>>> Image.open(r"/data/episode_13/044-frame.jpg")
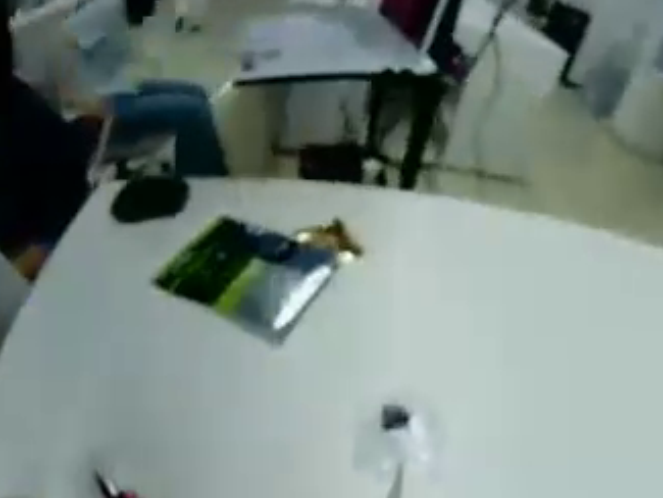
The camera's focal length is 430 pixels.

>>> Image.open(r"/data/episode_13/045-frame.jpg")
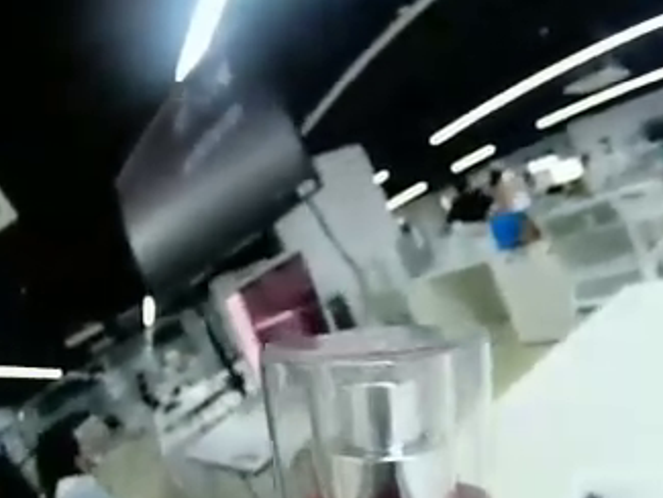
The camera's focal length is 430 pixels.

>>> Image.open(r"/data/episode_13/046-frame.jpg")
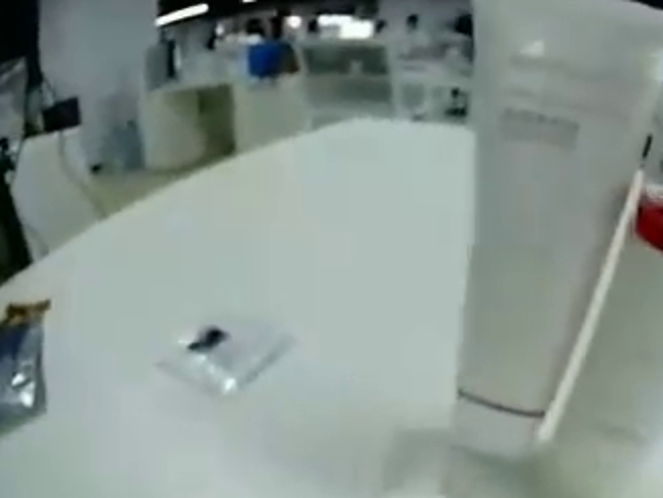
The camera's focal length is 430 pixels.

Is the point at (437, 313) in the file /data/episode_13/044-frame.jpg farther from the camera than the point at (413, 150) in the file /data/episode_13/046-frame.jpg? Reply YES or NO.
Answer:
NO.
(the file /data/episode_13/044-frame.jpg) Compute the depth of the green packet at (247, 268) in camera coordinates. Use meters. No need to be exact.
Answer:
0.42 m.
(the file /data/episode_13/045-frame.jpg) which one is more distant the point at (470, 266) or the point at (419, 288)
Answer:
The point at (419, 288).
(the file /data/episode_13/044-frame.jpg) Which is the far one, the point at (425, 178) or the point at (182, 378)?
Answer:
The point at (425, 178).
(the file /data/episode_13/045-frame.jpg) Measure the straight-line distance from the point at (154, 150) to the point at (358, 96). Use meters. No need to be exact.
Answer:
3.63 m.
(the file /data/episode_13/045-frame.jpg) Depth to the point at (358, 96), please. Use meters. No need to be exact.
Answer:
4.19 m.
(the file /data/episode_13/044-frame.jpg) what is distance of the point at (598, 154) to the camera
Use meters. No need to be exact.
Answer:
2.61 m.
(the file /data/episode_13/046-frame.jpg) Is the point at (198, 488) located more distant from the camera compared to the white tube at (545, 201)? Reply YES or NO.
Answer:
YES.
